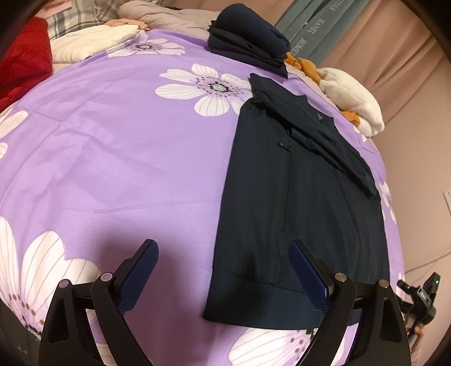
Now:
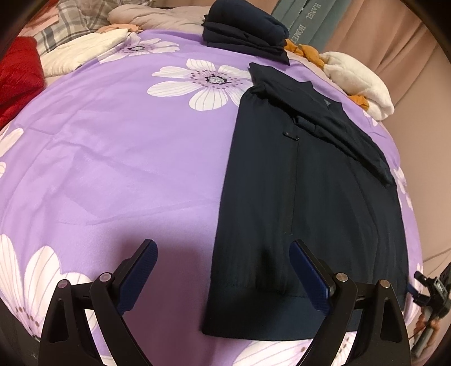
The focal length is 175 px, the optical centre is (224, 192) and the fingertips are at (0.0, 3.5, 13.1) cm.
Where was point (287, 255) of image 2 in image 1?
[282, 252]
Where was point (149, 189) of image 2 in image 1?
[158, 184]
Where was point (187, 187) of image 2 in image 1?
[192, 185]
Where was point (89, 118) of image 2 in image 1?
[97, 110]
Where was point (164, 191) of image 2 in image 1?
[171, 187]
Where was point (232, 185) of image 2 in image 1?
[232, 186]
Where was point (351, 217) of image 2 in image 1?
[336, 224]
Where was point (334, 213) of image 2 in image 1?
[320, 219]
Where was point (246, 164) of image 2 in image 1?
[244, 168]
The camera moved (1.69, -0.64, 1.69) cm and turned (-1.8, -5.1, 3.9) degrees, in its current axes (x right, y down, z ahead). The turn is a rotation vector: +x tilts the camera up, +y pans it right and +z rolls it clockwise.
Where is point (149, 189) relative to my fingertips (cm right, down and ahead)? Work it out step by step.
Match in image 1: (158, 184)
Lens distortion: small
Corrected for the turn = (158, 184) rotated by (1.8, 5.1, -3.9) degrees = (175, 183)
Parallax in x = 175 - 149 = 26 px
Pixels from centre = 175 - 224 = -49 px
Depth = (focal length × move right - pixels from centre × move ahead) / parallax = (175 × 1.69 - (-49) × 1.69) / 26 = (295.75 - (-82.81)) / 26 = 378.56 / 26 = 14.6 cm
Right of the camera ≈ -6.7 cm
Down from the camera ≈ -0.3 cm
Offset = (right, down, depth) - fingertips = (-6.7, -0.3, 14.6) - (0.0, 3.5, 13.1) = (-6.7, -3.8, 1.5) cm
Is that point where the fingertips would close? no
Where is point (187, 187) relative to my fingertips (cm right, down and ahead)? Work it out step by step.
Match in image 1: (192, 185)
Lens distortion: small
Corrected for the turn = (192, 185) rotated by (1.8, 5.1, -3.9) degrees = (207, 181)
Parallax in x = 207 - 187 = 20 px
Pixels from centre = 207 - 224 = -17 px
Depth = (focal length × move right - pixels from centre × move ahead) / parallax = (175 × 1.69 - (-17) × 1.69) / 20 = (295.75 - (-28.73)) / 20 = 324.48 / 20 = 16.2 cm
Right of the camera = (x - centre x) × depth / focal length = (187 - 224) × 16.2 / 175 = -3.4 cm
Down from the camera = (y - centre y) × depth / focal length = (187 - 192) × 16.2 / 175 = -0.5 cm
Offset = (right, down, depth) - fingertips = (-3.4, -0.5, 16.2) - (0.0, 3.5, 13.1) = (-3.4, -4.0, 3.1) cm
Is that point where the fingertips would close? no
